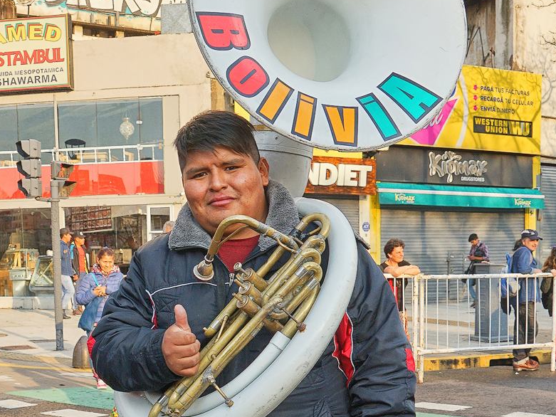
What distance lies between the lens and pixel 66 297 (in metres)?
15.3

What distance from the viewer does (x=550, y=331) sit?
1274 centimetres

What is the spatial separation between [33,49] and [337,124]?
17579 mm

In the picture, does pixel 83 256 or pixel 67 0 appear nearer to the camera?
pixel 83 256

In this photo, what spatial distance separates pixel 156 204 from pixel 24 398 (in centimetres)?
1032

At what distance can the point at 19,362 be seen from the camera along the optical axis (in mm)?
10506

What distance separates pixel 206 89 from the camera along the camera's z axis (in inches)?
711

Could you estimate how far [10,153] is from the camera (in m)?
18.6

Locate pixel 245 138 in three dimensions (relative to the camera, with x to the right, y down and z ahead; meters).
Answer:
(-0.10, -0.22, 2.39)

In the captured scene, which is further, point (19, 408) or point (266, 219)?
point (19, 408)

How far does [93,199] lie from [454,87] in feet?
53.9

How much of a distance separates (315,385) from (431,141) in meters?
17.9

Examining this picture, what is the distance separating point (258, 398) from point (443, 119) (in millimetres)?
18425

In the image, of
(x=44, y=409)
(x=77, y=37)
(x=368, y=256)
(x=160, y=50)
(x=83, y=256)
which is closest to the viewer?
(x=368, y=256)

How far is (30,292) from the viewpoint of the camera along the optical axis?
709 inches

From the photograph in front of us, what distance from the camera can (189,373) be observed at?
202cm

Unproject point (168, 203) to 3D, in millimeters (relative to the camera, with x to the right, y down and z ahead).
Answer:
(-2609, -110, 17966)

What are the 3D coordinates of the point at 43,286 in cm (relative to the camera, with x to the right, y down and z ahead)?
(-563, 187, 1800)

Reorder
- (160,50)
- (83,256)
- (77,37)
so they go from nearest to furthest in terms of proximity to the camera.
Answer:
(83,256)
(160,50)
(77,37)

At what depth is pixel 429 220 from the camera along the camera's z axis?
20.0 m

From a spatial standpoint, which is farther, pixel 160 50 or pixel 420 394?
pixel 160 50

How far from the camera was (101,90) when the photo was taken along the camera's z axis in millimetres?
18465

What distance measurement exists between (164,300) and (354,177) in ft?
53.7
